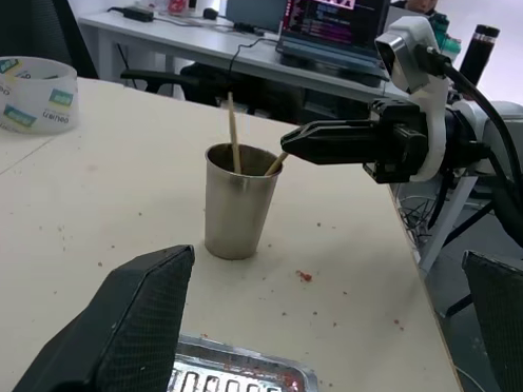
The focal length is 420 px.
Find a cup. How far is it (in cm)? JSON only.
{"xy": [238, 198], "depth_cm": 33.4}
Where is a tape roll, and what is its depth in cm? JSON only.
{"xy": [32, 92], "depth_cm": 47.9}
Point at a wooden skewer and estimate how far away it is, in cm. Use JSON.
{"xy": [275, 165], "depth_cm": 33.6}
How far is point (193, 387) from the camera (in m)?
0.24
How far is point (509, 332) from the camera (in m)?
0.08
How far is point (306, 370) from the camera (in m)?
0.27
